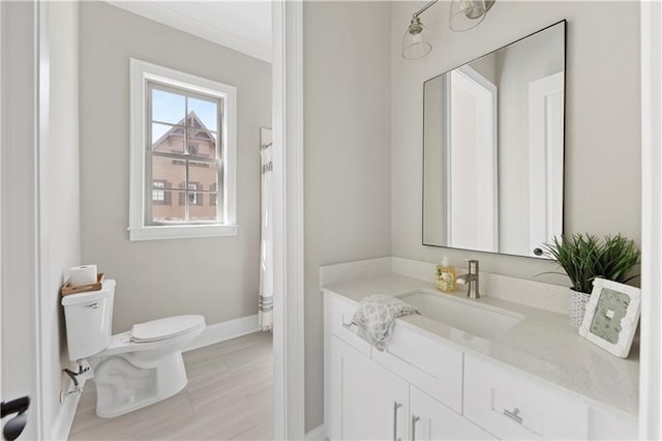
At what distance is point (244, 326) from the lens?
2.90 m

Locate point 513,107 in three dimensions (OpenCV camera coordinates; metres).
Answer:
(0.81, -0.50, 1.29)

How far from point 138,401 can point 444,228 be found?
2163 mm

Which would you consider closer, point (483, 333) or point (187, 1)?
point (483, 333)

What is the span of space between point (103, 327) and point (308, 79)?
6.05 feet

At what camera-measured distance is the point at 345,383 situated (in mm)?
1385

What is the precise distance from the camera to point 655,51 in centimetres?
42

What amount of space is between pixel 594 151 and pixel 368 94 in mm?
1102

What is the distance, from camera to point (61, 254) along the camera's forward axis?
1566 mm

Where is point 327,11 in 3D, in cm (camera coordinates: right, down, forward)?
(-2, -110, 154)

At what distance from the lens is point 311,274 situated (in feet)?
4.92

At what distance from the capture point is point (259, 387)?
2.05m

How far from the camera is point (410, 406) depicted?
1101 mm

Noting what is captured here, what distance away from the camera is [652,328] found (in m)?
0.42

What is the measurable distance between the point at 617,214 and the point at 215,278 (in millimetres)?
2761

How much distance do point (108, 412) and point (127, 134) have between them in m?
1.95

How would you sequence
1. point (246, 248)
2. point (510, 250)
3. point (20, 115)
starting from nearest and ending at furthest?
point (20, 115) → point (510, 250) → point (246, 248)

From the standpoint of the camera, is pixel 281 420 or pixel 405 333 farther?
pixel 281 420

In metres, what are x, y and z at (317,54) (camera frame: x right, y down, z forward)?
(-0.07, -0.85, 1.50)

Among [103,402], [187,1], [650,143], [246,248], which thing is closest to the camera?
[650,143]

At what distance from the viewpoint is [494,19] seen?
135 centimetres

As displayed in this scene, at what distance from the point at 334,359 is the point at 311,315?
0.79 ft

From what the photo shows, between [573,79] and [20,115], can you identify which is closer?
[20,115]
